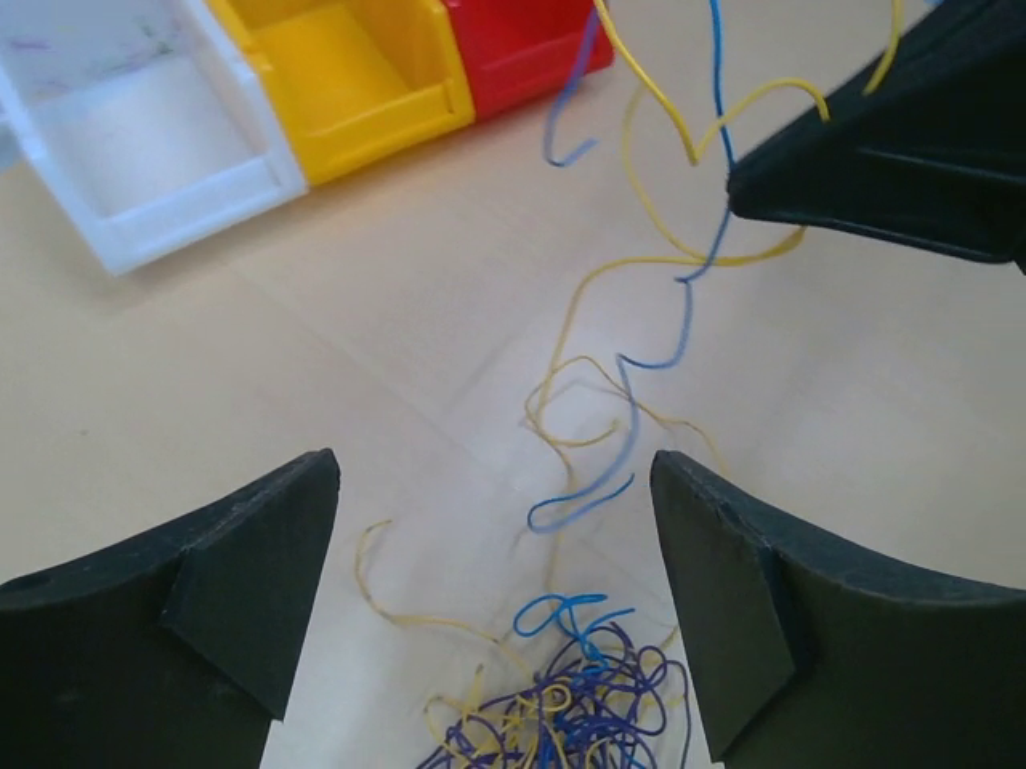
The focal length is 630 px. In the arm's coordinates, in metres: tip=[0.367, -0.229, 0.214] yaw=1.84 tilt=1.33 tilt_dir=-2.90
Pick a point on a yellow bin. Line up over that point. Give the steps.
Yellow bin: pixel (364, 79)
Going straight down, the gripper lands at: (473, 585)
Offset right in the picture ≈ -0.087 m
Offset up in the picture ≈ 0.348 m
Picture right, in the arm's axes = (cos(yaw), sin(yaw)) = (cos(1.84), sin(1.84)) = (-0.266, 0.964)
Picture up, in the arm's axes = (-sin(yaw), cos(yaw)) = (-0.964, -0.266)
Move = offset right × picture right + offset up × picture up = -0.087 × (-0.266, 0.964) + 0.348 × (-0.964, -0.266) = (-0.312, -0.176) m
Goal = tip + move = (0.367, -0.229) + (-0.312, -0.176) = (0.055, -0.405) m
Length of the move = √((-0.312)² + (-0.176)²) = 0.358 m
Lined up already (within 0.02 m)? 0.358 ≥ 0.02, so no
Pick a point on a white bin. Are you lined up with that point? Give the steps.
White bin: pixel (140, 116)
Going straight down, the gripper lands at: (473, 585)
Offset right in the picture ≈ -0.228 m
Offset up in the picture ≈ 0.295 m
Picture right, in the arm's axes = (cos(yaw), sin(yaw)) = (cos(1.84), sin(1.84)) = (-0.266, 0.964)
Picture up, in the arm's axes = (-sin(yaw), cos(yaw)) = (-0.964, -0.266)
Move = offset right × picture right + offset up × picture up = -0.228 × (-0.266, 0.964) + 0.295 × (-0.964, -0.266) = (-0.224, -0.298) m
Goal = tip + move = (0.367, -0.229) + (-0.224, -0.298) = (0.143, -0.527) m
Length of the move = √((-0.224)² + (-0.298)²) = 0.373 m
Lined up (within 0.02 m)? 0.373 ≥ 0.02, so no
